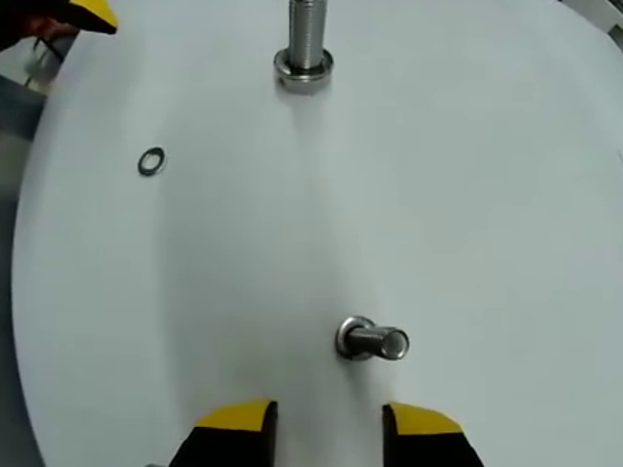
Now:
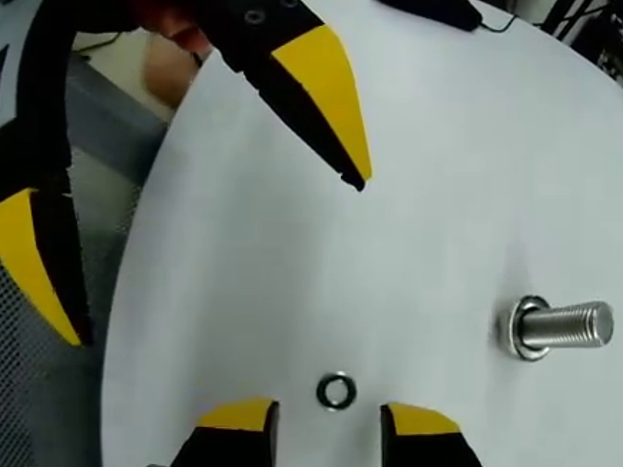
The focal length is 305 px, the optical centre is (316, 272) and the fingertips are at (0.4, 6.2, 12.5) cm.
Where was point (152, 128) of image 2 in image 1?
[35, 99]
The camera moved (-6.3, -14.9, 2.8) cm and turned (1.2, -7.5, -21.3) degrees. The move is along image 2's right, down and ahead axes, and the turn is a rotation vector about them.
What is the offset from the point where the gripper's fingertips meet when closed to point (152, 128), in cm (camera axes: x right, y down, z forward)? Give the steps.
In image 1: (35, 99)
Lens distortion: too large to triangulate
Estimated depth: about 16.0 cm
Right of the camera: about -10.6 cm
Down from the camera: about -9.3 cm
From the fingertips = (right, down, depth) - fingertips = (-10.6, -9.3, 16.0) - (0.4, 6.2, 12.5) = (-11.0, -15.5, 3.5) cm
Would the fingertips close on that exact spot? no
